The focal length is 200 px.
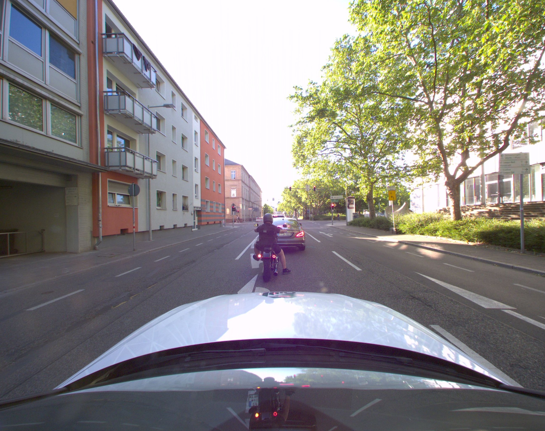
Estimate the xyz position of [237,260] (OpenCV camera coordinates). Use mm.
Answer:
(-1417, 1649, 7459)

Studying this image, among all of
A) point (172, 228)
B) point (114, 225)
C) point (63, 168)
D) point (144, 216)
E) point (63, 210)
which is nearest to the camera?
point (63, 168)

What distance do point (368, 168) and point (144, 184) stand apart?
17166 millimetres

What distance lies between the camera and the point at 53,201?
9045 millimetres

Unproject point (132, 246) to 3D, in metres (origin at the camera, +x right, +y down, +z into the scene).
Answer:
(-7.69, 1.68, 10.92)

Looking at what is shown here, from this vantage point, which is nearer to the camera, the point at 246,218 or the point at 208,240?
the point at 208,240

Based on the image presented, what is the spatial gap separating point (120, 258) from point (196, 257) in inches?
125

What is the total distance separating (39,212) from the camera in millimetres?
9082

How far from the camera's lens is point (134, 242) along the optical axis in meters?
12.2

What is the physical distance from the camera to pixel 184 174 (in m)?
19.1

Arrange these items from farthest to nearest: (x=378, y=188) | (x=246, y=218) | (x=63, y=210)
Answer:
(x=246, y=218)
(x=378, y=188)
(x=63, y=210)

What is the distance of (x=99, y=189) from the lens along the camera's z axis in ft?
31.4

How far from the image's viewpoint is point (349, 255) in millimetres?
7654

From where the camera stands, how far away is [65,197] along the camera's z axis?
9.00 metres

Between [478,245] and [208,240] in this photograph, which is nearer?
[478,245]

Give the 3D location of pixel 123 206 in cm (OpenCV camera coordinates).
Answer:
(-871, -46, 1167)

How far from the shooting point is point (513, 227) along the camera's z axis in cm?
810

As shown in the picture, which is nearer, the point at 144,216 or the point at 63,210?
the point at 63,210

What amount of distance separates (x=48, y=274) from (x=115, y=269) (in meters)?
1.65

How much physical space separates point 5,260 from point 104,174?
4.62 meters

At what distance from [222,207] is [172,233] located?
14.0m

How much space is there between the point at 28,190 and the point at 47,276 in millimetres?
6226

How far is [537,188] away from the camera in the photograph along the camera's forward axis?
17890mm
